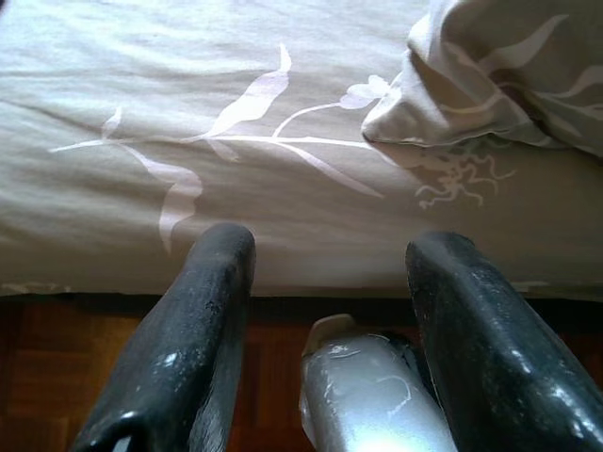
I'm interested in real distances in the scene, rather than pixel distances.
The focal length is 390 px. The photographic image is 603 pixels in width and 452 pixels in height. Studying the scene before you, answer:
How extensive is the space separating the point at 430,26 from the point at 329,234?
123 mm

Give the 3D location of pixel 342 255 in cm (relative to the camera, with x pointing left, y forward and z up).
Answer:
(-2.4, 23.5, -1.8)

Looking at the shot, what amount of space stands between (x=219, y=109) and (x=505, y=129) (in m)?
0.158

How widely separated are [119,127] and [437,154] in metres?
0.187

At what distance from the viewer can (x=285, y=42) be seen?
0.776 feet

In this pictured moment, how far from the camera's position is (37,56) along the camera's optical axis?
0.243 meters

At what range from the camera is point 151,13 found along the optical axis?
248 mm

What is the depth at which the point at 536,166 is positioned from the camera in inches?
8.05

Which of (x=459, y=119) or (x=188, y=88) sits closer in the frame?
(x=459, y=119)

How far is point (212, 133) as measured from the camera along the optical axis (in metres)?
0.224

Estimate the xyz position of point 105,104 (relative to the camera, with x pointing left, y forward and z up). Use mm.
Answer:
(122, 232, 75)

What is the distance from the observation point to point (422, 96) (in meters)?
0.202

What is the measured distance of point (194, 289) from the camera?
66 millimetres

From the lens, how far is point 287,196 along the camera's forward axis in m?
0.221

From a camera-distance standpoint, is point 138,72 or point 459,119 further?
point 138,72

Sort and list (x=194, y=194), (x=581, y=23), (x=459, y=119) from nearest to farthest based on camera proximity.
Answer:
(x=581, y=23)
(x=459, y=119)
(x=194, y=194)

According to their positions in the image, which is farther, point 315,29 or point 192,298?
point 315,29

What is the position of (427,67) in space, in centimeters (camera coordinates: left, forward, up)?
(-6.3, 19.5, 8.2)

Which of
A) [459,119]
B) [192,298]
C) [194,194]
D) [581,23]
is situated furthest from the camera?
[194,194]

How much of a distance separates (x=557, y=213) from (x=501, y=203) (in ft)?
0.105

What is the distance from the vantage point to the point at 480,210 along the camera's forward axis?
218 mm

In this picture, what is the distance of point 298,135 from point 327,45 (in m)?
0.063

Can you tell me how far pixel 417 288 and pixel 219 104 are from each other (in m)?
0.179
